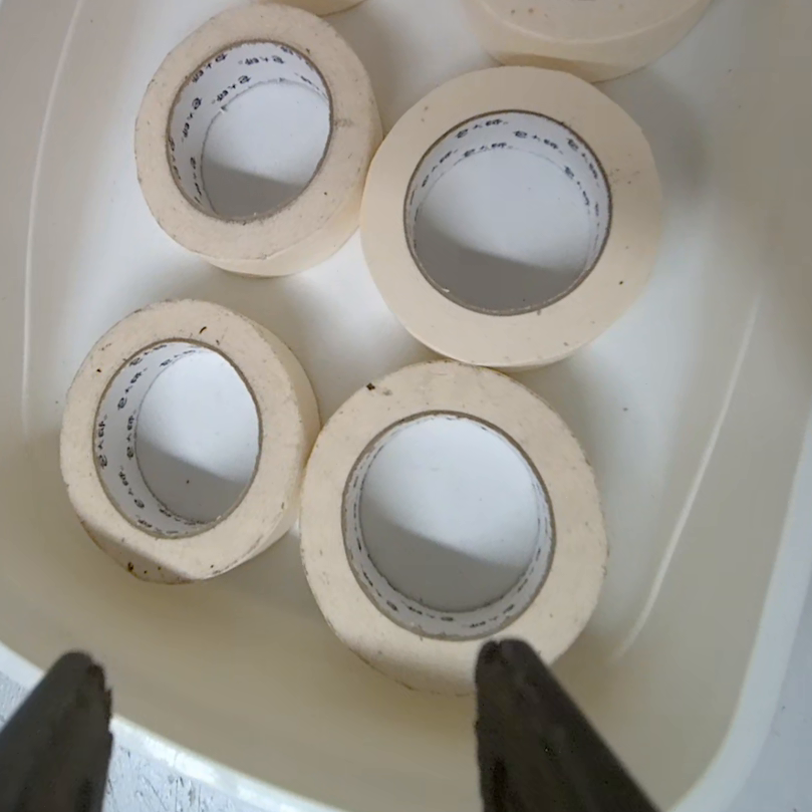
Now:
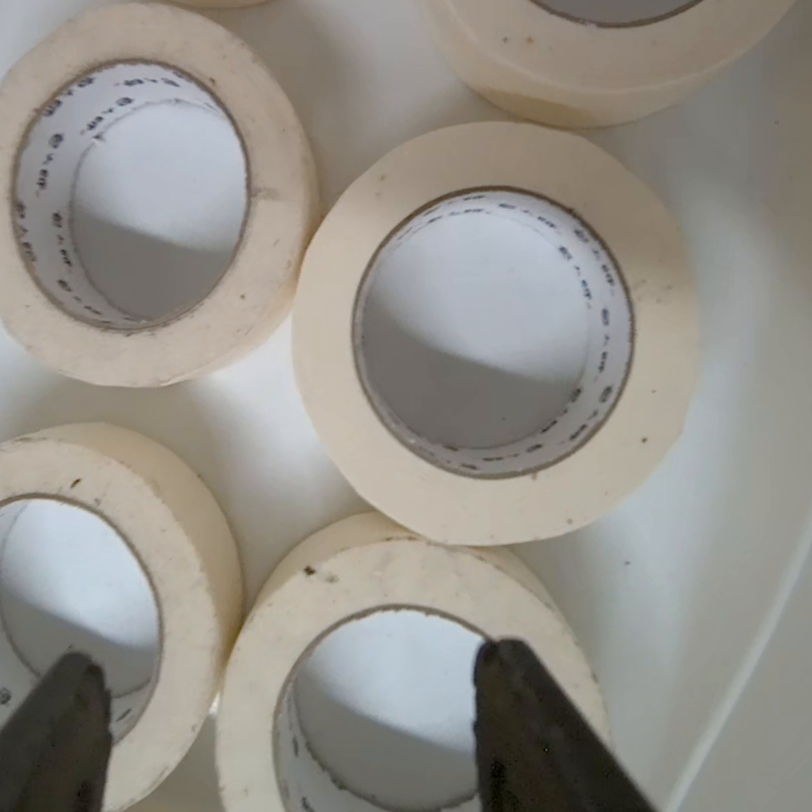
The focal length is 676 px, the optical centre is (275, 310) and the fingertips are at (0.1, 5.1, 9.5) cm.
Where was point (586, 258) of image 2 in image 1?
[579, 165]
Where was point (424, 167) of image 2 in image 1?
[456, 99]
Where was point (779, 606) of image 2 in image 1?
[733, 411]
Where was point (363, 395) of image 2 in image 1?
[411, 258]
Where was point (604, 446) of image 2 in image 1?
[591, 287]
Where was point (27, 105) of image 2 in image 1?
[180, 74]
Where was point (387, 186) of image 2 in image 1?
[429, 113]
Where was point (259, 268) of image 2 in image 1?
[337, 173]
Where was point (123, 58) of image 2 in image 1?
[247, 39]
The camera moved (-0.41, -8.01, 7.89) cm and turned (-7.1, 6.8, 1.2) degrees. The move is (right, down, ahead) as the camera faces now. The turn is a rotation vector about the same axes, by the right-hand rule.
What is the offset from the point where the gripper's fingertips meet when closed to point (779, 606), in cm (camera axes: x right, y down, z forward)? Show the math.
Match in image 1: (733, 411)
Lens distortion: small
Without the rotation = (733, 411) rotated by (7.1, -6.8, -1.2) degrees = (622, 314)
Disparity in y = 314 - 606 = -292 px
Pixels from centre = 314 - 310 = 4 px
Depth = (focal length * move down - pixels from centre * move ahead) / disparity = (676 * (-8.01) - 4 * 7.89) / (-292) = (-5414.76 - 31.56) / (-292) = -5446.32 / (-292) = 18.7 cm
Right of the camera: about 14.0 cm
Down from the camera: about 7.6 cm
From the fingertips = (right, down, depth) - fingertips = (14.0, 7.6, 18.7) - (0.1, 5.1, 9.5) = (13.9, 2.5, 9.2) cm
Would closing now pinch that exact spot? no
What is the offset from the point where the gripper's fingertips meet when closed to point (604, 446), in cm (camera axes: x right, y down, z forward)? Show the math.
Match in image 1: (591, 287)
Lens distortion: small
Without the rotation = (591, 287) rotated by (7.1, -6.8, -1.2) degrees = (500, 200)
Disparity in y = 200 - 446 = -246 px
Pixels from centre = 200 - 310 = -110 px
Depth = (focal length * move down - pixels from centre * move ahead) / disparity = (676 * (-8.01) - (-110) * 7.89) / (-246) = (-5414.76 - (-867.9)) / (-246) = -4546.86 / (-246) = 18.5 cm
Right of the camera: about 9.0 cm
Down from the camera: about 3.5 cm
From the fingertips = (right, down, depth) - fingertips = (9.0, 3.5, 18.5) - (0.1, 5.1, 9.5) = (8.9, -1.6, 9.0) cm
Would closing now pinch that exact spot? no
